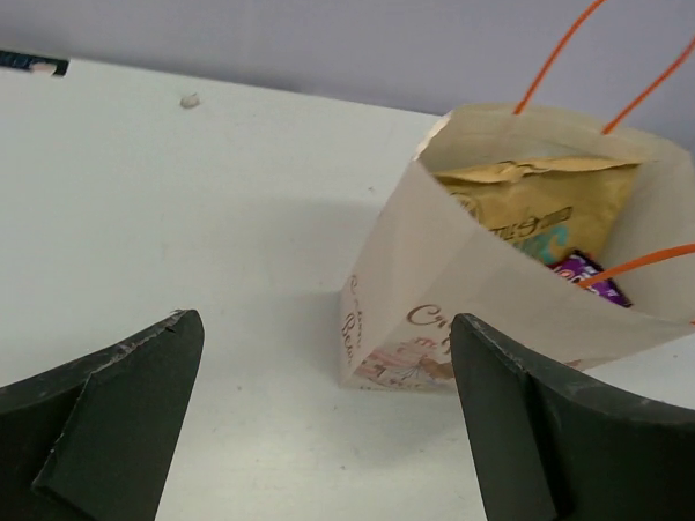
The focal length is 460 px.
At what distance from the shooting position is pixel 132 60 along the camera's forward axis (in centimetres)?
60.8

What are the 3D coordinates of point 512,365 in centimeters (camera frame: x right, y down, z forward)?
(3.5, 2.3, 9.7)

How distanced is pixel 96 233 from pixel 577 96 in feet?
2.38

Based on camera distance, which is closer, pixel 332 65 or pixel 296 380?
pixel 296 380

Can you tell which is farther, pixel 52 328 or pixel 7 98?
pixel 7 98

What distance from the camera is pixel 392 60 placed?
2.142 feet

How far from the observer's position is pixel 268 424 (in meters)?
0.42

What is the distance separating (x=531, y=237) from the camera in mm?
351

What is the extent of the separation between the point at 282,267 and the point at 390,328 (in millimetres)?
205

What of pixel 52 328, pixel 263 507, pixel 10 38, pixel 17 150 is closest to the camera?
pixel 263 507

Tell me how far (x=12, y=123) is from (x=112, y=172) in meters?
0.13

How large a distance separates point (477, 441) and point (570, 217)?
0.954 feet

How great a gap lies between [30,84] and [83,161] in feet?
0.45

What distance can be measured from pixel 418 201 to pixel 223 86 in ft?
1.54

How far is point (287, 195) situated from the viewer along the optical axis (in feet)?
1.85

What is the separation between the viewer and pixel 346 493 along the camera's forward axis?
404 mm

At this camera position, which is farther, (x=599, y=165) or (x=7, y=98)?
(x=7, y=98)

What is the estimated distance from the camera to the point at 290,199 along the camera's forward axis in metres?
0.56

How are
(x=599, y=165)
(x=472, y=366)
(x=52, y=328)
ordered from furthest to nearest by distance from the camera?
(x=52, y=328) → (x=599, y=165) → (x=472, y=366)

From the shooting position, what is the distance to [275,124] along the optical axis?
624mm

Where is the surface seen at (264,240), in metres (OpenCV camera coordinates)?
(-0.096, -0.022, 0.521)

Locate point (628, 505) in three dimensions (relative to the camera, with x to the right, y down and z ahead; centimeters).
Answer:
(3.8, 3.3, 6.1)

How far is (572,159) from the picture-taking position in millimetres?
330
